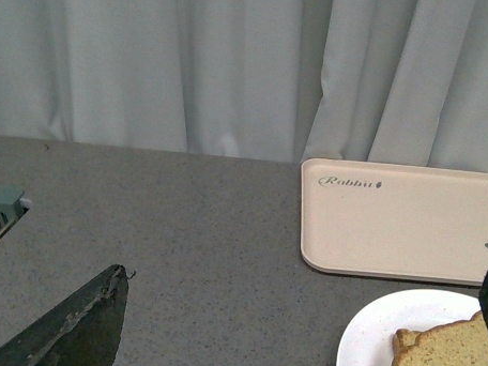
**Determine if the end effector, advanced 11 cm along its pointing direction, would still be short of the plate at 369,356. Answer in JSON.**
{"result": true}

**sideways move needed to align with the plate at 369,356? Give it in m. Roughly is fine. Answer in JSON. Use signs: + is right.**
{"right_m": 0.09}

